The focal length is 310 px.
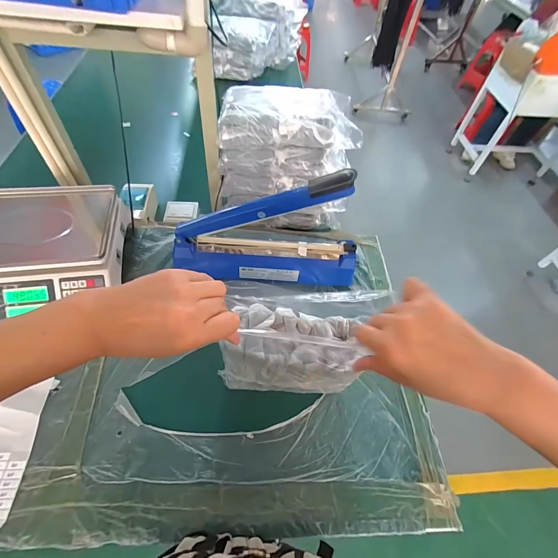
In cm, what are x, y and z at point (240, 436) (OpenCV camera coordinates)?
(-6.4, 26.3, 50.9)

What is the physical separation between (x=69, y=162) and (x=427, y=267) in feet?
7.270

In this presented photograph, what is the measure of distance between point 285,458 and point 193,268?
405mm

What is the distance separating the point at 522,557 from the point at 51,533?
4.592 ft

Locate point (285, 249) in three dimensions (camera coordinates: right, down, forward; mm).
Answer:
(15, -62, 654)

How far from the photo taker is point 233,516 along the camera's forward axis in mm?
452

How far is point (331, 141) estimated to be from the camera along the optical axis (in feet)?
2.199

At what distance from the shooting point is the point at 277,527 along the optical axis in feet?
1.461

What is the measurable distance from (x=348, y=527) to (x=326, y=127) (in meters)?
0.733

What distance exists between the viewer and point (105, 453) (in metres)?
0.479

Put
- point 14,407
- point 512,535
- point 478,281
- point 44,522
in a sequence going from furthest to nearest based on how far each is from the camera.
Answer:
point 478,281
point 512,535
point 14,407
point 44,522

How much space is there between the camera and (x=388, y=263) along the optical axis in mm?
2430

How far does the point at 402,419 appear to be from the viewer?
54.7 centimetres

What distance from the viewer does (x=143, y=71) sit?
1263 mm

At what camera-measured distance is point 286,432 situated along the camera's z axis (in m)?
0.520

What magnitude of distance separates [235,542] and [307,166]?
0.685m

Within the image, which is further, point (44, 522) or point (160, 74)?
point (160, 74)

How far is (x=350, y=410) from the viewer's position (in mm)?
549

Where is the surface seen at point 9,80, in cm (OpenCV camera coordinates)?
(-48.0, -35.4, 54.4)

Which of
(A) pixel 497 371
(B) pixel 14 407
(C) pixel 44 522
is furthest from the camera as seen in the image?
(B) pixel 14 407

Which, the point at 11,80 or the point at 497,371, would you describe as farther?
the point at 11,80

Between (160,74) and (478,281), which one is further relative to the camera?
(478,281)

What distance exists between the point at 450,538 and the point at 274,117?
1.498m
